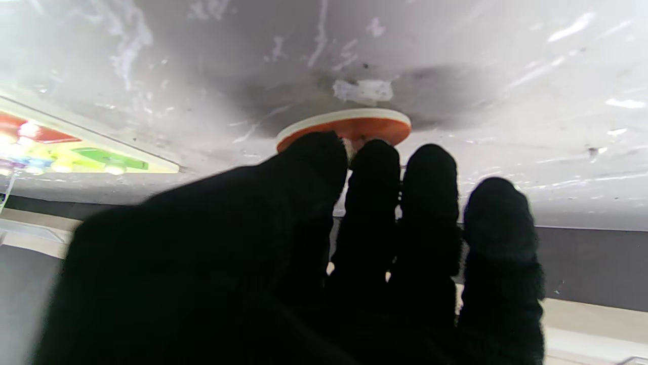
How much more distant from the viewpoint is the spot at (583, 173) than the spot at (70, 75)?
(A) 7.6 cm (B) 4.9 cm (C) 3.1 cm
B
Which has the larger distance to the camera, the board at (102, 157) or the spot at (261, 90)?
(A) the spot at (261, 90) (B) the board at (102, 157)
B
How far is the spot at (70, 75) from the board at (102, 157)?
(A) 5.9 cm (B) 12.1 cm
B
The spot at (202, 105) and the spot at (333, 147): distance?
(A) 3.8 cm (B) 6.8 cm
B
What depth does the camera see the spot at (333, 147) at?
(A) 16.7 cm (B) 55.6 cm (C) 9.2 cm (D) 30.5 cm
C
Roughly how much farther back than the spot at (144, 94) is the spot at (246, 159)?
(A) 14.7 cm (B) 7.9 cm
B
Please compute the straight-line distance between the spot at (144, 94) and the spot at (261, 90).
(A) 3.8 cm (B) 2.6 cm (C) 5.5 cm (D) 7.9 cm
C
